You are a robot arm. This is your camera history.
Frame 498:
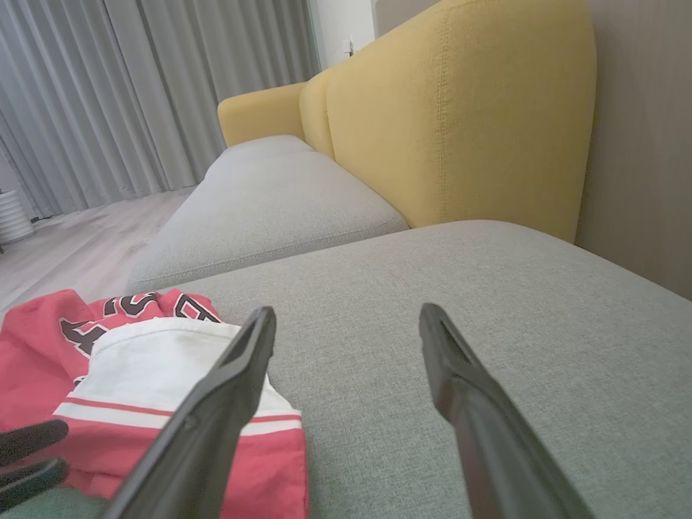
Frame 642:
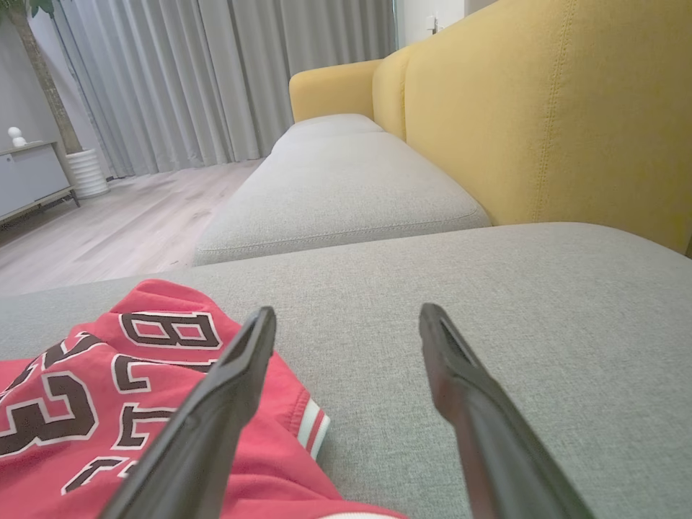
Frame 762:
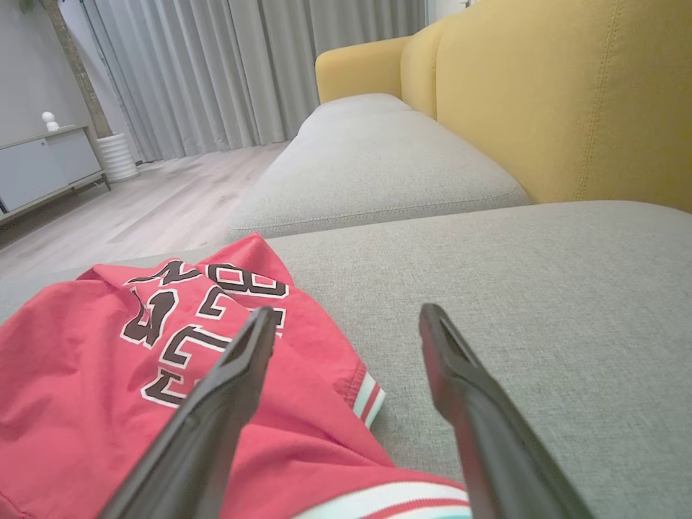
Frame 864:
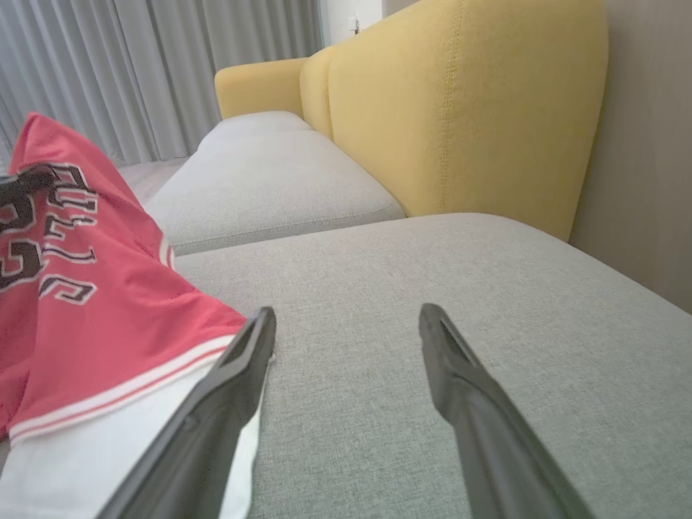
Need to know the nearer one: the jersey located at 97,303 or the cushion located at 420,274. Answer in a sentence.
That would be the jersey.
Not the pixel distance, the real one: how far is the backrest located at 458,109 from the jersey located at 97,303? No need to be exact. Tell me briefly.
55cm or so.
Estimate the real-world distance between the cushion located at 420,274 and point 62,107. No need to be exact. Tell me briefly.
Somewhere around 401cm.
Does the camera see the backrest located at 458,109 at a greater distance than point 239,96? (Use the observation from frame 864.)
nope
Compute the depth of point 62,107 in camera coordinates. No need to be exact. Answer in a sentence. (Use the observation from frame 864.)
Its depth is about 312cm.
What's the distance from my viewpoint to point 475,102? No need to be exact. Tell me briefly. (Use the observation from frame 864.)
Somewhere near 57cm.
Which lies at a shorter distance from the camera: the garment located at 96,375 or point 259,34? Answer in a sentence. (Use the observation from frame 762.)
The nearer one is the garment located at 96,375.
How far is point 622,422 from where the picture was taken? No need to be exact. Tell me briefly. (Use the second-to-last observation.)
17cm, roughly.
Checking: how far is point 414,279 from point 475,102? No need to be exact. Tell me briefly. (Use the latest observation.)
About 37cm, straight-line.
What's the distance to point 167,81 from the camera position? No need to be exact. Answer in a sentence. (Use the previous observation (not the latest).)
The camera is 344cm from point 167,81.
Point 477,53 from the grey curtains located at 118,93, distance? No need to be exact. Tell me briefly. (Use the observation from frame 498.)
About 363cm apart.
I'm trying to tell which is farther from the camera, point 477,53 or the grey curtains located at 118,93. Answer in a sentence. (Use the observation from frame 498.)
The grey curtains located at 118,93 are the more distant one.
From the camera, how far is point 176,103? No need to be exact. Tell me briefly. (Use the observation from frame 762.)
Depth: 353cm.
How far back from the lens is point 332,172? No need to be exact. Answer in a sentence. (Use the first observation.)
It's 106cm away.
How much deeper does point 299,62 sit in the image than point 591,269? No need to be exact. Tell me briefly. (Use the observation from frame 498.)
308cm farther.
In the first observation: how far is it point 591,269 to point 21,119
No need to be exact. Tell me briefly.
Estimated: 428cm.
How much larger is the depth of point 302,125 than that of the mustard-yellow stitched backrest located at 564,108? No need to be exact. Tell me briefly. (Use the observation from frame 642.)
Around 182cm deeper.
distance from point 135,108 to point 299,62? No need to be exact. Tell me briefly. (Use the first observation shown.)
Roughly 155cm.
